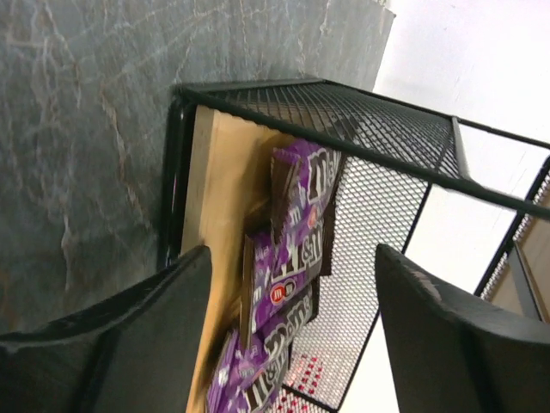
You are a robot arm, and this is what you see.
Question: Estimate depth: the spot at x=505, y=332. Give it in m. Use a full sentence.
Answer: From the lens, the spot at x=505, y=332 is about 0.063 meters away.

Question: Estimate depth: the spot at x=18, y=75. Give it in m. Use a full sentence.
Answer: From the lens, the spot at x=18, y=75 is about 0.082 meters away.

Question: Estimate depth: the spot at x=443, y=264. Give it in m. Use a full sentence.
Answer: From the lens, the spot at x=443, y=264 is about 0.525 meters away.

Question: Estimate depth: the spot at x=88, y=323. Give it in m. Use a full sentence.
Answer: From the lens, the spot at x=88, y=323 is about 0.078 meters away.

